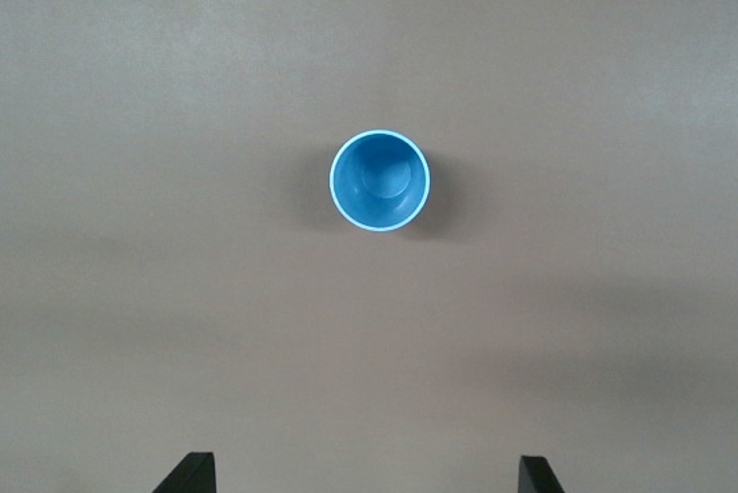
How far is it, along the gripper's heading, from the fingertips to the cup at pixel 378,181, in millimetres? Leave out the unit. 350
